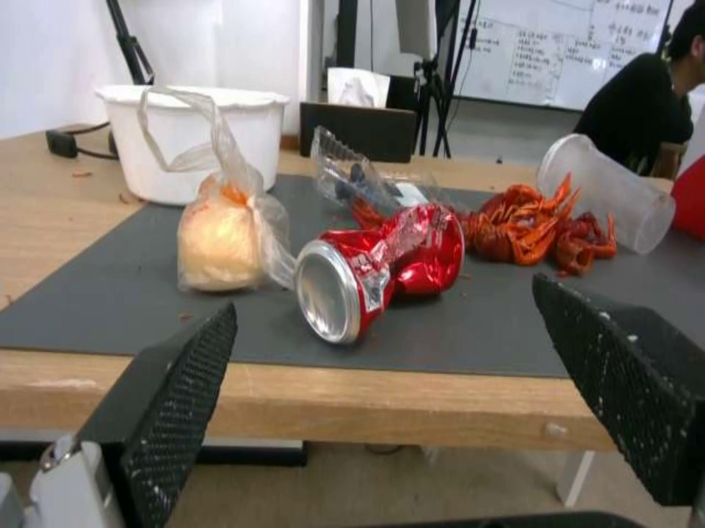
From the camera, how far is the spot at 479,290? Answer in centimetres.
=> 31.9 cm
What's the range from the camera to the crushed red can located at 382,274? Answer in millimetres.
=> 229 mm
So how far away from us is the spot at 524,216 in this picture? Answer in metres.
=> 0.402 m
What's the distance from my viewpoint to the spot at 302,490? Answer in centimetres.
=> 109.8 cm
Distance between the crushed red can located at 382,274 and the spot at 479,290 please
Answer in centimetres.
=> 13.2 cm
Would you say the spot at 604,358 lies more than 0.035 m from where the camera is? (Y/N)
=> Y
